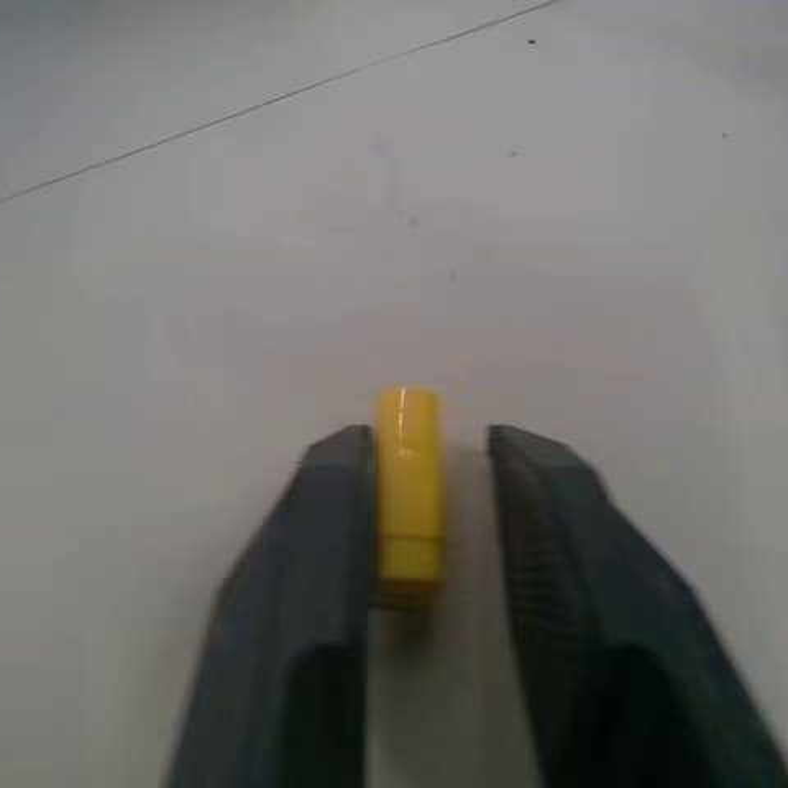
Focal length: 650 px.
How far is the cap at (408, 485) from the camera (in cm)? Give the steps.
Actual size: about 3.2 cm
Edges: (406, 387), (411, 605)
Size in the image = sqrt((411 - 406)^2 + (605 - 387)^2) = 218 px
Depth = focal length * actual size / size in the image = 650 * 3.2 / 218 = 9.5 cm
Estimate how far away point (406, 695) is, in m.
0.09
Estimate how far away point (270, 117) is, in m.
0.18
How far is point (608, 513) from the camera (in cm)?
7.7
